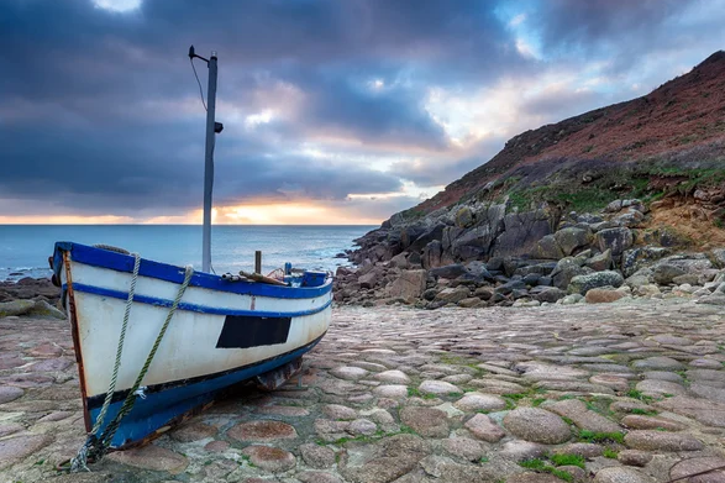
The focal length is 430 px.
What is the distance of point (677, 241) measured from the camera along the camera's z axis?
1420 centimetres

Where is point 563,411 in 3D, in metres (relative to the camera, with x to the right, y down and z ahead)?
(1.67, 1.41, 3.55)

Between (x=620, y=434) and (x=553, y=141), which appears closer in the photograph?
(x=620, y=434)

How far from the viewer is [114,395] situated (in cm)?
290

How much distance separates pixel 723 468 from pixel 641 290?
9415 millimetres

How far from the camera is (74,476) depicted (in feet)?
9.02

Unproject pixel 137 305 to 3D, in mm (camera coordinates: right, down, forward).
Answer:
(-1528, 437, 2936)

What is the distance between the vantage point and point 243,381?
3949 millimetres

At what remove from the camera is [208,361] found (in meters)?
3.38

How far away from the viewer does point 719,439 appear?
9.66 feet

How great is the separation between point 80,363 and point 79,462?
658 mm

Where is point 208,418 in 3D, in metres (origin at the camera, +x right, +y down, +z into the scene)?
(-1.32, 1.51, 3.70)

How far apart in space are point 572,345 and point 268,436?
4.49m

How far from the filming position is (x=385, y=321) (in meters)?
11.2

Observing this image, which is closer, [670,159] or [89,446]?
[89,446]

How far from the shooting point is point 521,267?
1767cm

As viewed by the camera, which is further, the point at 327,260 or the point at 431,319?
the point at 327,260

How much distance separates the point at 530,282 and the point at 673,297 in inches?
224

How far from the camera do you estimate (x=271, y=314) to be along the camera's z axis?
3899mm

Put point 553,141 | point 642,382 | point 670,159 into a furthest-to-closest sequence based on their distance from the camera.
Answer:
point 553,141 > point 670,159 > point 642,382

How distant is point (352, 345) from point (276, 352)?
9.73ft

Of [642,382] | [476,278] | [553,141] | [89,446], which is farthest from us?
[553,141]

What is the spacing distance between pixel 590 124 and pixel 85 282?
49.2 meters
